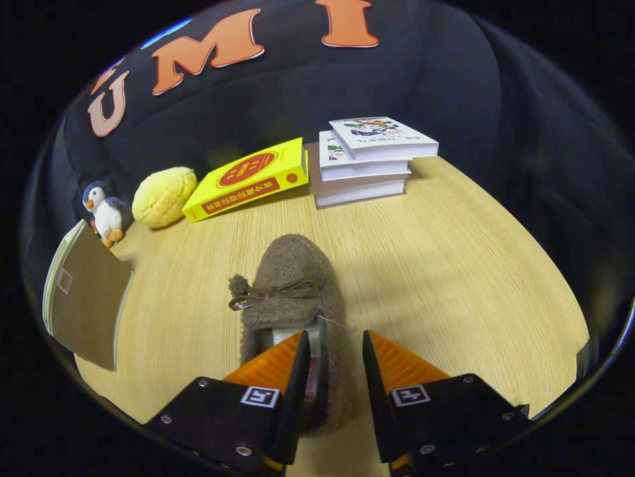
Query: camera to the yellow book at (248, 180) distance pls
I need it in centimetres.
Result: 35.8 cm.
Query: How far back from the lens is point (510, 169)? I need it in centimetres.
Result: 46.1 cm.
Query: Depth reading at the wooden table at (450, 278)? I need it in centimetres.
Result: 20.8 cm.
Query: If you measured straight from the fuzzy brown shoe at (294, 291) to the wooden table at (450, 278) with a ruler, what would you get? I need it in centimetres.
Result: 17.3 cm.
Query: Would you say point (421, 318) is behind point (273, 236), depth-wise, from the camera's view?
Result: Nope.
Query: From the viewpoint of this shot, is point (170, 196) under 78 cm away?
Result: Yep.
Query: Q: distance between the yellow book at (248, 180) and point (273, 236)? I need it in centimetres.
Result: 13.4 cm.
